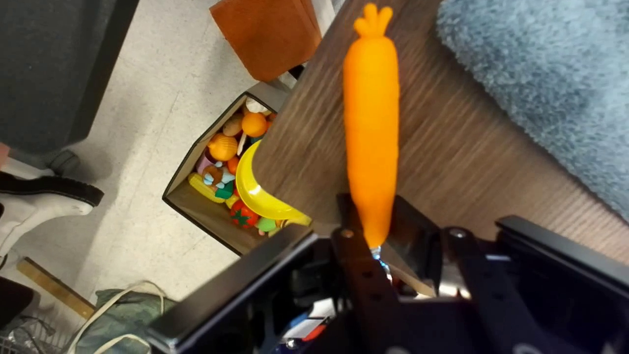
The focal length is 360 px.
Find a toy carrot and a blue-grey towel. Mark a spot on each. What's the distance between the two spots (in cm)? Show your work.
Toy carrot: pixel (370, 65), depth: about 14.2 cm
Blue-grey towel: pixel (540, 48), depth: about 12.5 cm
Gap in the image plane: about 5.7 cm
Depth gap = 14.2 - 12.5 = 1.7 cm
Total distance = sqrt(gap in the image plane^2 + depth gap^2) = sqrt(5.7^2 + 1.7^2) = 5.9 cm
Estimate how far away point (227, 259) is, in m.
1.024
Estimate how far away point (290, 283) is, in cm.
10.3
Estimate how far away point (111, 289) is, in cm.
109.4
